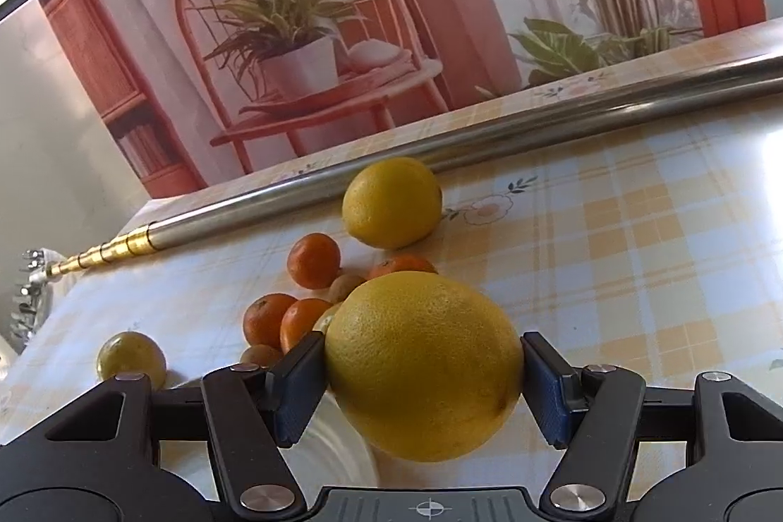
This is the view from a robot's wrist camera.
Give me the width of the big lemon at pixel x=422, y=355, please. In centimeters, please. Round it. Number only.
5
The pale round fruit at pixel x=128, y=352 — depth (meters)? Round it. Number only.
0.28
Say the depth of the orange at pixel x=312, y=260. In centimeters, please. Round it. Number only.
31
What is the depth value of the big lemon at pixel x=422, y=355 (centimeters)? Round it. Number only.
11
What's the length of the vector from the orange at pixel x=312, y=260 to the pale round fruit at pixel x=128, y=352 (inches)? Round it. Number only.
5
